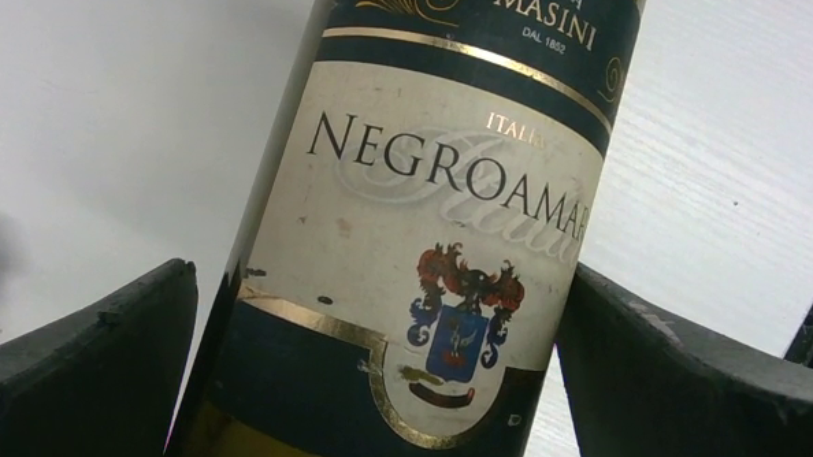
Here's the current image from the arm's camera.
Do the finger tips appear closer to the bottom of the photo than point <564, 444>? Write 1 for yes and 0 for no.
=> 0
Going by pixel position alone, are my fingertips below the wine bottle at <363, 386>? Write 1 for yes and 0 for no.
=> 0
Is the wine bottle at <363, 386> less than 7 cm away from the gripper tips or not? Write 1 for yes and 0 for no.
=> 1
